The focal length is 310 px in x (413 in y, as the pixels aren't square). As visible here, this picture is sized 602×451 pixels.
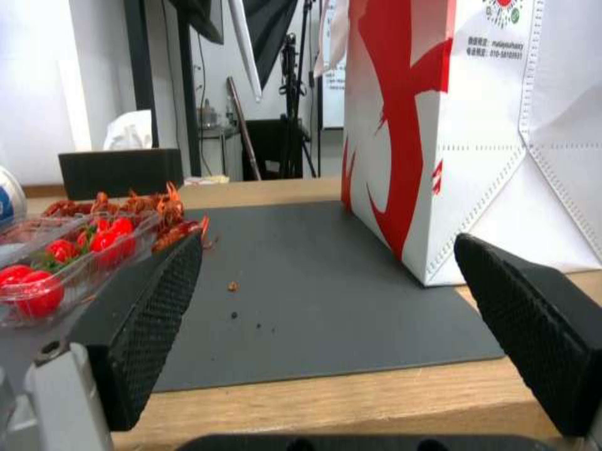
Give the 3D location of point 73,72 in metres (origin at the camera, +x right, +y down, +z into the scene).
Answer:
(-0.549, -0.279, 0.715)

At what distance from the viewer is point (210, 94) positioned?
8.704 feet

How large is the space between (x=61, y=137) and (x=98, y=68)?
188 millimetres

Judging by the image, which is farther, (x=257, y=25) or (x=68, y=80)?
(x=257, y=25)

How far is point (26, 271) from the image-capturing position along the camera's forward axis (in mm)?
266

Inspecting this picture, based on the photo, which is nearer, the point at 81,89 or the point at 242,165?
the point at 81,89

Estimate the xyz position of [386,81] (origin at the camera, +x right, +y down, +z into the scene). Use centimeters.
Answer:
(9.0, -11.9, 32.8)

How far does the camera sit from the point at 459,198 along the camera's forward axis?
0.867ft

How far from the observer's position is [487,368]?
7.50 inches

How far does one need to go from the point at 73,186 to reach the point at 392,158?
690 millimetres

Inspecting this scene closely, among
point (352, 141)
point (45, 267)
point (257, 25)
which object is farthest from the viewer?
point (257, 25)

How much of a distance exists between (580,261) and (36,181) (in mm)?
1011

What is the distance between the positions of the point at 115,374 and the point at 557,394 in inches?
4.30

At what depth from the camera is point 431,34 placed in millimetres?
249

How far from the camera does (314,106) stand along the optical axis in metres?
2.590

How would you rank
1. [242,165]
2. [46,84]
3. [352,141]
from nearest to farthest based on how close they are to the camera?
[352,141] → [46,84] → [242,165]

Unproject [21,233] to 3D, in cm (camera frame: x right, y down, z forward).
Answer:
(-37.8, 0.5, 40.2)

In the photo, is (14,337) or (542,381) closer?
(542,381)

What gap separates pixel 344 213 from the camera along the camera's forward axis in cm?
49.6

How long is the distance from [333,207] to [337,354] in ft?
1.103

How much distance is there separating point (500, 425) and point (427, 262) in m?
0.121

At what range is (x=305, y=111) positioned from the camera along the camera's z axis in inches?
102.00

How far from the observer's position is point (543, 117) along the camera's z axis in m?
0.261
